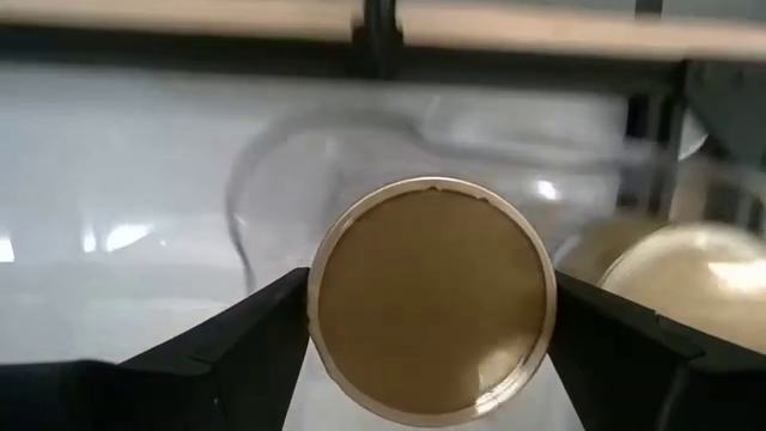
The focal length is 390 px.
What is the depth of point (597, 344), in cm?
7.7
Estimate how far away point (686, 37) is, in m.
0.199
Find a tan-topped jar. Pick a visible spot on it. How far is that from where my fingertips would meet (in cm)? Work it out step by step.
Where the fingertips would meet: at (424, 283), depth ~ 10.9 cm
Tan-topped jar: at (432, 298), depth ~ 9.2 cm
Forward = object depth - fingertip depth = 9.2 - 10.9 = -1.7 cm
Right of the fingertips ~ 0.0 cm
Down from the fingertips ~ 0.1 cm
Distance = sqrt(forward**2 + right**2 + down**2) = sqrt((-1.7)**2 + 0.0**2 + 0.1**2) = 1.7 cm
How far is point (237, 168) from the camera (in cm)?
21.1
